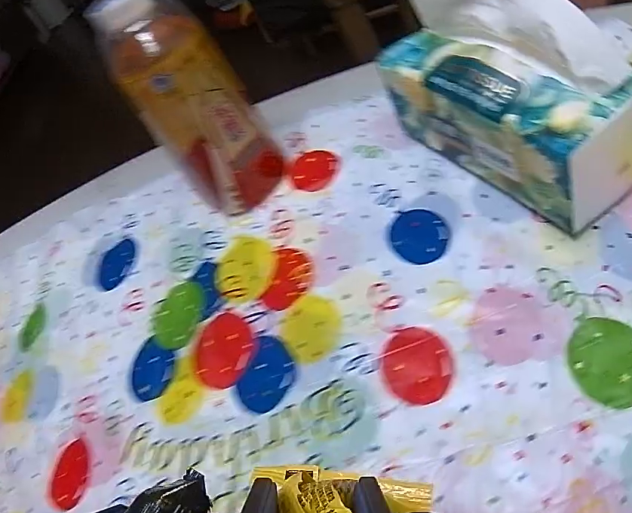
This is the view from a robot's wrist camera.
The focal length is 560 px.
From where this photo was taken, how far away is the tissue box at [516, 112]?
0.281 m
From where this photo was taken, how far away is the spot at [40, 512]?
0.319 m
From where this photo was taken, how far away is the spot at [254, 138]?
0.392 m
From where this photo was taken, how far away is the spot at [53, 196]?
2.147 m
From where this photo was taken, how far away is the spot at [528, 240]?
0.313 m
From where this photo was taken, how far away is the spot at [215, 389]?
0.328 m
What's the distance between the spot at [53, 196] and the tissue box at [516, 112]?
2.213 m
